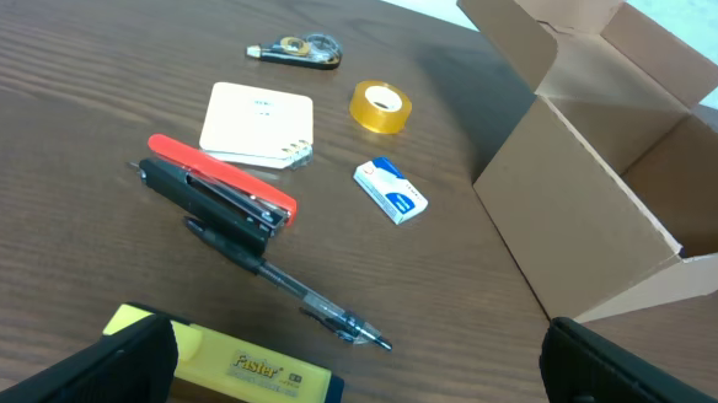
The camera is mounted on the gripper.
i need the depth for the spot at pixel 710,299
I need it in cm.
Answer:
It's roughly 35.8 cm from the lens.
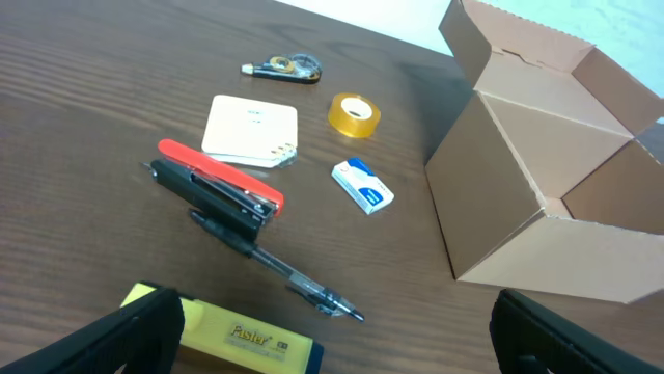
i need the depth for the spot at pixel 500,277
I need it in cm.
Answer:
It's roughly 27.7 cm from the lens.
